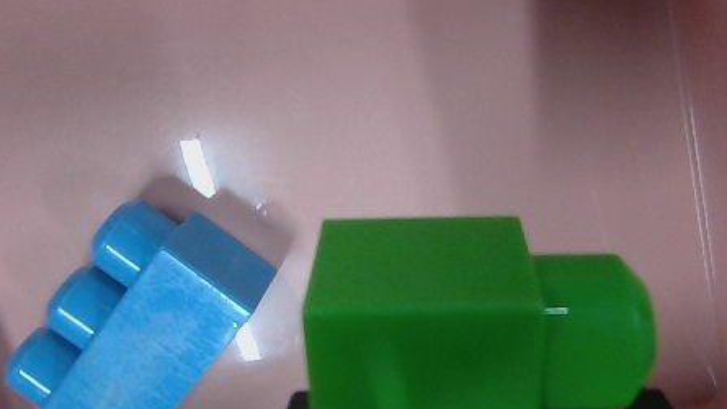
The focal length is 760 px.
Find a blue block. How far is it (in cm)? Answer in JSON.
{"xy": [139, 329], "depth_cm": 25.8}
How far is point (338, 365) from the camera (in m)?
0.129
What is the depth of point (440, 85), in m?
0.263
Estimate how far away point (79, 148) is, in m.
0.276
